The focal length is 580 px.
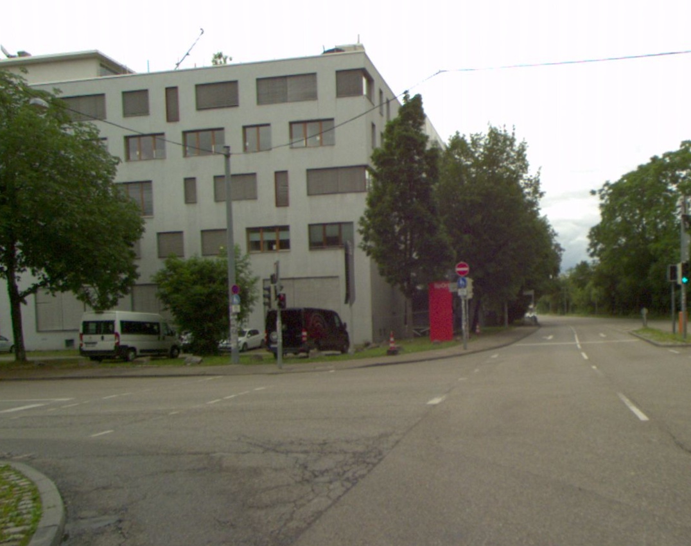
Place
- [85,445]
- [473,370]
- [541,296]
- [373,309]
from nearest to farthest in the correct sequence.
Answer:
[85,445] → [473,370] → [373,309] → [541,296]

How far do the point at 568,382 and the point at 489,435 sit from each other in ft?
19.0

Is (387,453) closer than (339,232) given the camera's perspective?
Yes

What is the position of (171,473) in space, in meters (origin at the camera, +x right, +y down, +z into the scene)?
(-2.11, 2.55, 7.66)

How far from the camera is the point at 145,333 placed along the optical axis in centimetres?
3097

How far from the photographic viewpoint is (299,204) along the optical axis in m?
44.0

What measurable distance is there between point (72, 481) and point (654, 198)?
228 feet

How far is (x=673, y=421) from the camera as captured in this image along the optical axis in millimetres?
7426

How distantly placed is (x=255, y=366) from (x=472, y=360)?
30.5 ft

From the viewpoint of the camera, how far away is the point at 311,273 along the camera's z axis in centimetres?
4342

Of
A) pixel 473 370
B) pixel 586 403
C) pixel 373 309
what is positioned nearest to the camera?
pixel 586 403

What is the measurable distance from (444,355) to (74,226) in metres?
19.1

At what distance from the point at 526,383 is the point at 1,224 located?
76.3 ft

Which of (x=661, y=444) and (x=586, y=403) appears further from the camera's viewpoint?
(x=586, y=403)

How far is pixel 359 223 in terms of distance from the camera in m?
42.4

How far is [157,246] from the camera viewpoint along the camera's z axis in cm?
4772

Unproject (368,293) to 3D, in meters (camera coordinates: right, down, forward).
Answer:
(2.04, 1.56, 41.97)

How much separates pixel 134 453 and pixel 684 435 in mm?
7837

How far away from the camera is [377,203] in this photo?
32331mm

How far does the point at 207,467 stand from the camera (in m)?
7.77

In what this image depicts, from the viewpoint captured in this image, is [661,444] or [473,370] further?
[473,370]

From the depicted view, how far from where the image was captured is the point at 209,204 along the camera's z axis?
46.4 meters

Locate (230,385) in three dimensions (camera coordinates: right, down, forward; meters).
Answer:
(-3.38, 3.59, 19.06)
